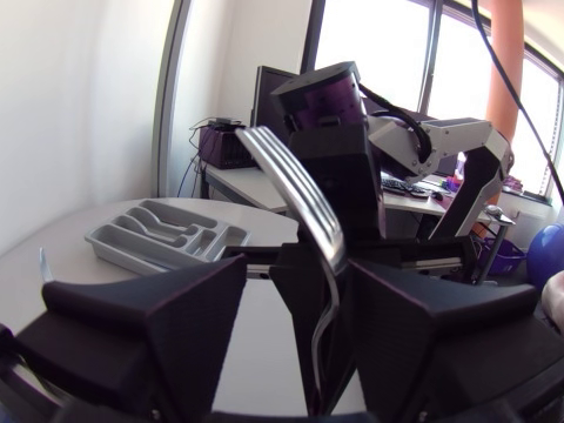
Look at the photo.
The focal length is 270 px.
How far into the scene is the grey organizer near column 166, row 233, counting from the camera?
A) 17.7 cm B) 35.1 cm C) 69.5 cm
C)
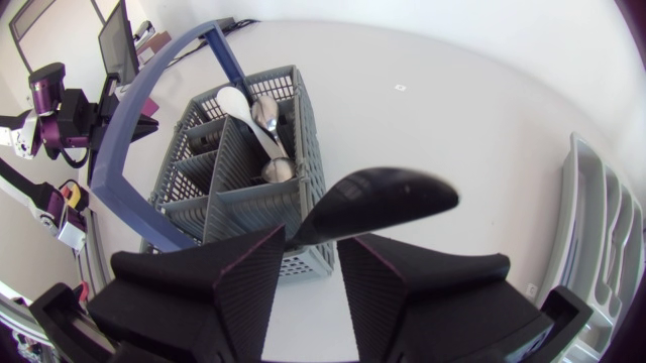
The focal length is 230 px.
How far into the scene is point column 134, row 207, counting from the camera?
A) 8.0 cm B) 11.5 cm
A)
